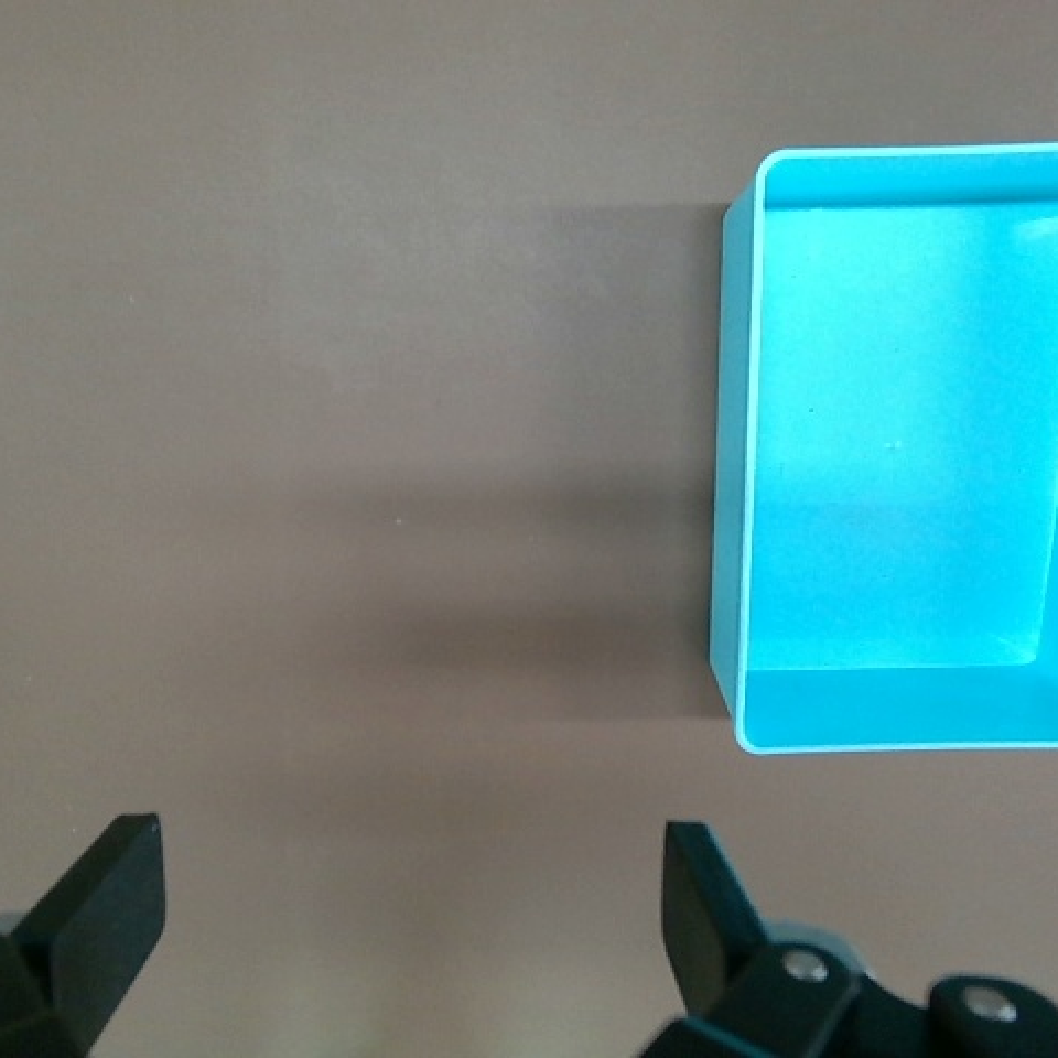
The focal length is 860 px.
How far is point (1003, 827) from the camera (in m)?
0.594
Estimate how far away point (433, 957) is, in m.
0.623
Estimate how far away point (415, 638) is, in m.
0.575
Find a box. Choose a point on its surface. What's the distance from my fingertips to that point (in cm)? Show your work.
Where the fingertips would meet: pixel (420, 843), depth ≈ 16.4 cm
Box: pixel (737, 444), depth ≈ 47.9 cm
Ahead = object depth - fingertip depth = 47.9 - 16.4 = 31.5 cm
Right of the fingertips ≈ 15.7 cm
Down from the fingertips ≈ -10.9 cm
Distance = √(ahead² + right² + down²) = √(31.5² + 15.7² + (-10.9)²) = 36.8 cm
